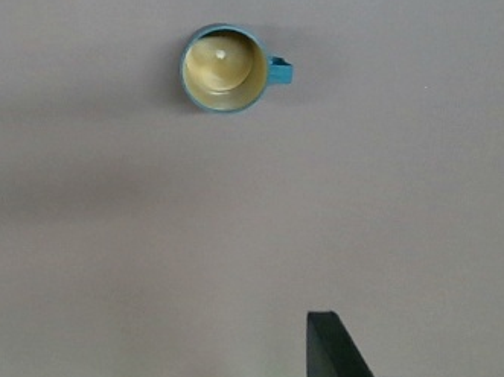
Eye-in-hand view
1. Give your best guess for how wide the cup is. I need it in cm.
9.6 cm
